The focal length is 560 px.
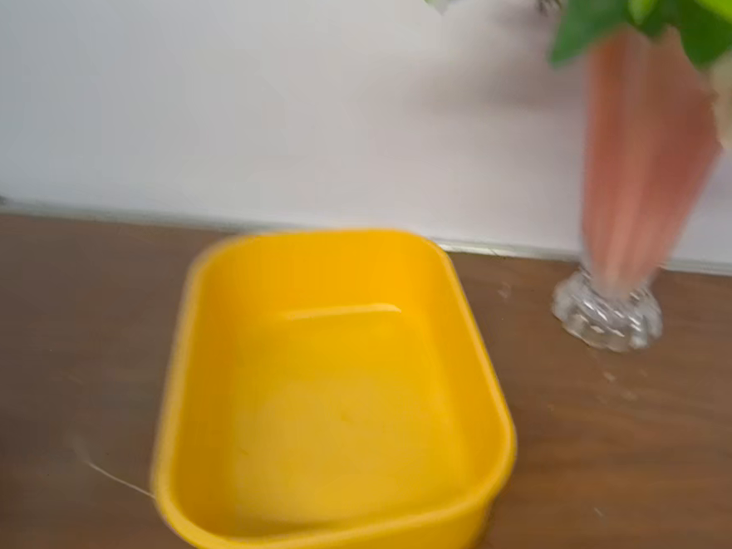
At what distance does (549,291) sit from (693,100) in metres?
0.249

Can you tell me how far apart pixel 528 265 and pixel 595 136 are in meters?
0.228

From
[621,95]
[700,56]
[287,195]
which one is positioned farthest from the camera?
[287,195]

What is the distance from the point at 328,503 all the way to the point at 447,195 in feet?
1.048

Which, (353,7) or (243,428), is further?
(353,7)

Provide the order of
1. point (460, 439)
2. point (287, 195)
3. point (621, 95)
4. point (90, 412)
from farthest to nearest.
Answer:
1. point (287, 195)
2. point (90, 412)
3. point (460, 439)
4. point (621, 95)

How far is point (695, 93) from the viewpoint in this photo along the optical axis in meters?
0.295

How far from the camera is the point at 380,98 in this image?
52.3 cm

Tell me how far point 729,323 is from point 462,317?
311 millimetres

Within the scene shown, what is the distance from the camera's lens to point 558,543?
300 millimetres

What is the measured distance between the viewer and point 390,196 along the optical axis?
56.9 cm

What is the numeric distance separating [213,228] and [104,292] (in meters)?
0.125

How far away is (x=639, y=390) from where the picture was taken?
405 mm

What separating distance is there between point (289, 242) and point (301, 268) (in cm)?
2.1

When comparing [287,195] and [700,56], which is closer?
[700,56]

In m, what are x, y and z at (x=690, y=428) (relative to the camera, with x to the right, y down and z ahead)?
(0.243, 0.107, 0.370)

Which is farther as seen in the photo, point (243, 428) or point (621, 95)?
point (243, 428)

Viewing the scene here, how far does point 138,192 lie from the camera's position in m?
0.612

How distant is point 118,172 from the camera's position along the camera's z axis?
0.605 metres

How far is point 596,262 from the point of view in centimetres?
40.1

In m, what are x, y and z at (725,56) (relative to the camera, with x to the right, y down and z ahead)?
(0.158, -0.090, 0.232)

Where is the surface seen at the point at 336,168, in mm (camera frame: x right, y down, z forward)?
(-20, -89, 564)

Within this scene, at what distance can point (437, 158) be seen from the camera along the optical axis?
21.28 inches
